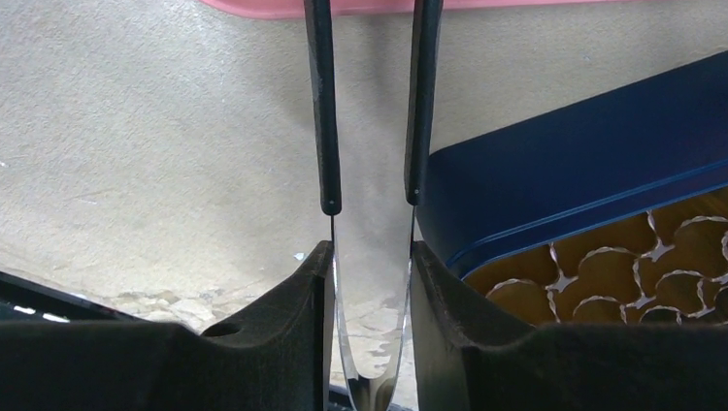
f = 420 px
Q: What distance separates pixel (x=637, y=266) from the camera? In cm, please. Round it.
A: 20 centimeters
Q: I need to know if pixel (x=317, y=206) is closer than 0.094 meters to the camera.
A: no
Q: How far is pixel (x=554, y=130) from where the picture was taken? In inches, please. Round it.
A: 7 inches
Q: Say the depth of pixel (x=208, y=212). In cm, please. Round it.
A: 19 centimeters
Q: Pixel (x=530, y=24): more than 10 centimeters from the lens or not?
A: yes
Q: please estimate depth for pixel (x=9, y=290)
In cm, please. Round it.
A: 20 centimeters
